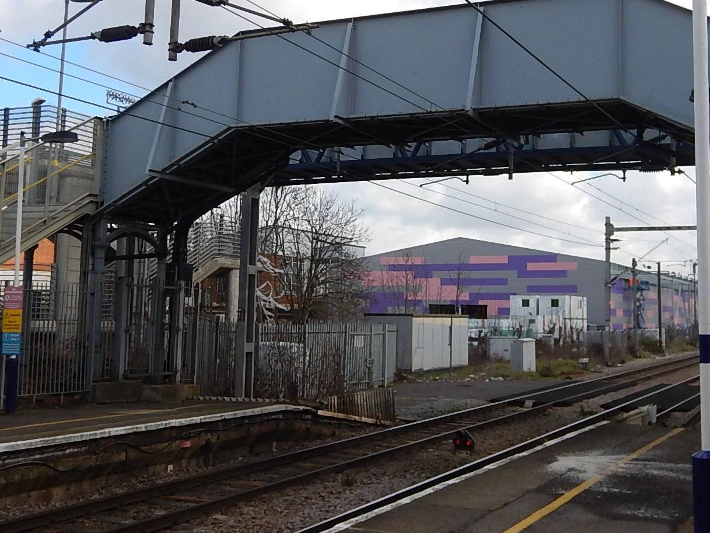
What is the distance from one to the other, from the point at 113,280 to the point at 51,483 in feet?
35.9

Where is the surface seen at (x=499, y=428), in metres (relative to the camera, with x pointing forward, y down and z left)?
(20.35, 3.67, -3.31)

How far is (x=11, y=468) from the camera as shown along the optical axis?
12566 mm

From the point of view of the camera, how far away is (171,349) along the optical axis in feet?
77.6

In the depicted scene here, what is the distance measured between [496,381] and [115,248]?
58.5 feet

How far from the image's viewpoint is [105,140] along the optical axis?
22.0 m

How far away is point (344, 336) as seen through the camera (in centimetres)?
2855

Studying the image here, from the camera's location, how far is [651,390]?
3068 centimetres

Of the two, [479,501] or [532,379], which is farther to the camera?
[532,379]

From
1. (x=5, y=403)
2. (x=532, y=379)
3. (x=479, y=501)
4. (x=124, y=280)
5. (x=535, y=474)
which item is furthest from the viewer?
(x=532, y=379)

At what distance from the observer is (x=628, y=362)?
175ft

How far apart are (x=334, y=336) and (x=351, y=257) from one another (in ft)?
72.5

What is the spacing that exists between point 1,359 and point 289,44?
9.13 m

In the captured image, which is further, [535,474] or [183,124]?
[183,124]

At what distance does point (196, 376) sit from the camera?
2409cm

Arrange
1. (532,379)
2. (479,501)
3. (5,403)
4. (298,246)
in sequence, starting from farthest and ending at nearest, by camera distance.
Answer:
1. (298,246)
2. (532,379)
3. (5,403)
4. (479,501)

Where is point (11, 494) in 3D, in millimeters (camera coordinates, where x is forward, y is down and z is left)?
(12695, 3043, 4581)

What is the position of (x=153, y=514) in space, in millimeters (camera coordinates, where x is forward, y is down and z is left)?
(11571, 3051, 2466)

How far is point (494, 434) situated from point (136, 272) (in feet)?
50.5

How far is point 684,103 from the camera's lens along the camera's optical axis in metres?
15.2

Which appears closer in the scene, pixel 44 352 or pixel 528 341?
pixel 44 352

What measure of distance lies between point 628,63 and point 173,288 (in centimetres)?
1327

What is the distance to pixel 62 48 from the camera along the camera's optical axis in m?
25.9
